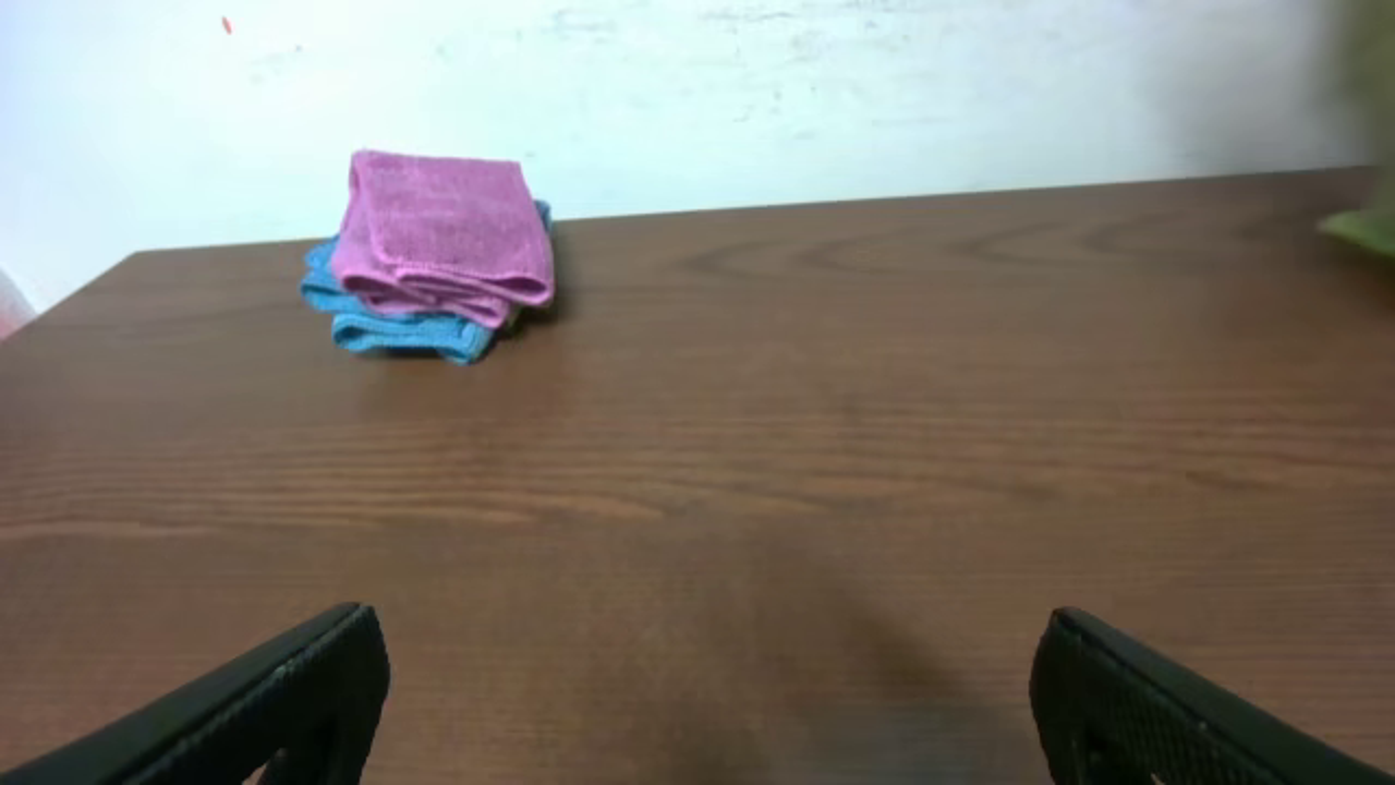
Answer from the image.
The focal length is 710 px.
Across, is the purple cloth at 443,249 bigger than 3 in?
yes
How far are the purple cloth at 443,249 and the blue cloth at 365,330 from each other? Give it in inches.
Straight line: 3.0 in.
